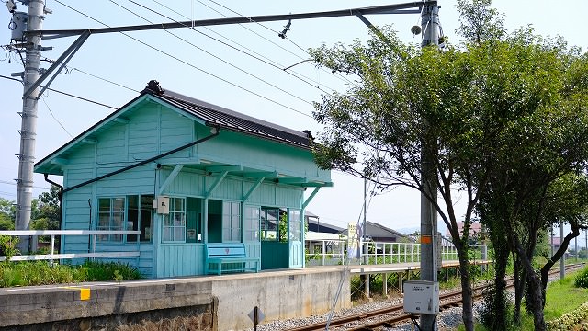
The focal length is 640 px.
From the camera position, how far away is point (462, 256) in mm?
11055

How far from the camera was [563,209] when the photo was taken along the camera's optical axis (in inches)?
631

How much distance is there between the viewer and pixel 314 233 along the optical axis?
45.0 metres

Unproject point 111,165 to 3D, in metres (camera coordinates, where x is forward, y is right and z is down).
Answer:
(17.41, -4.96, -0.01)

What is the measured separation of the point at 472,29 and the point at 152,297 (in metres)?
8.57

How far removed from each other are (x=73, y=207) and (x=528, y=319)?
1324cm

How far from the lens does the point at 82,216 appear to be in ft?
58.4

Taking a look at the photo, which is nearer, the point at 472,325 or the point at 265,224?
the point at 472,325

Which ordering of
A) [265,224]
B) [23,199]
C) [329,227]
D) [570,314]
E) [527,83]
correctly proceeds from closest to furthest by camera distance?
[527,83], [23,199], [570,314], [265,224], [329,227]

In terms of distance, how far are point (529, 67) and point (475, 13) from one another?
305 centimetres

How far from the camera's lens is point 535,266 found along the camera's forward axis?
24.9 m

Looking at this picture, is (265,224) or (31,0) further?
(265,224)

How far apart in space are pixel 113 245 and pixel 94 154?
2767 millimetres

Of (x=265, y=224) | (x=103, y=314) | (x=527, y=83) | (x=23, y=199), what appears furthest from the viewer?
(x=265, y=224)

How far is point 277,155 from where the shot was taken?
19.4 m

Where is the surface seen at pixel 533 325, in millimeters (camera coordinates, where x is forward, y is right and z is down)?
(16828, 6299, 4220)

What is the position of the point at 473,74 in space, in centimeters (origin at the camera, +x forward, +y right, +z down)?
(979, 275, -140)

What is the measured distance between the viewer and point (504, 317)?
15547 mm

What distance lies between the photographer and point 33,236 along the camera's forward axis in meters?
14.7

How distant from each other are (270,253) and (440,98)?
488 inches

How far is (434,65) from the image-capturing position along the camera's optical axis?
10008 mm

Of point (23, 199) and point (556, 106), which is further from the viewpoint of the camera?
point (23, 199)

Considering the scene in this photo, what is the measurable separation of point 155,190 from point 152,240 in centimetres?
126
